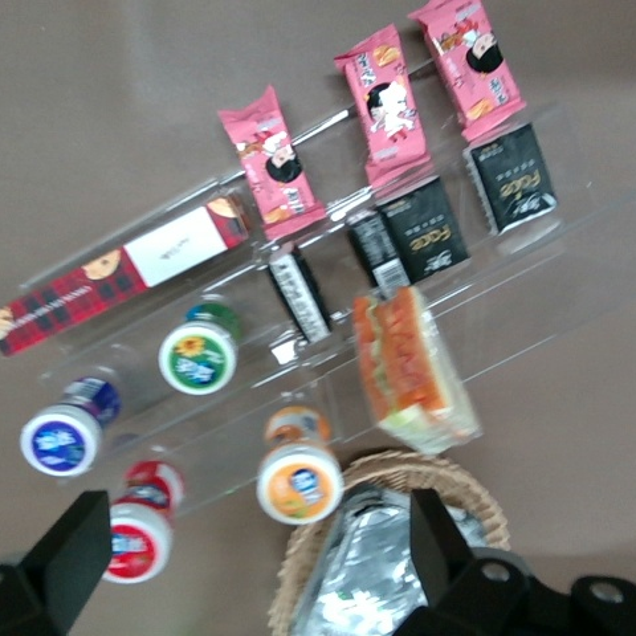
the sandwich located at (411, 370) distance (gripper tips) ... 0.192 metres
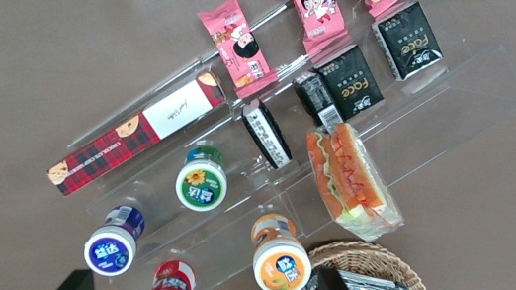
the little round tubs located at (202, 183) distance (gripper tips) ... 0.261 metres
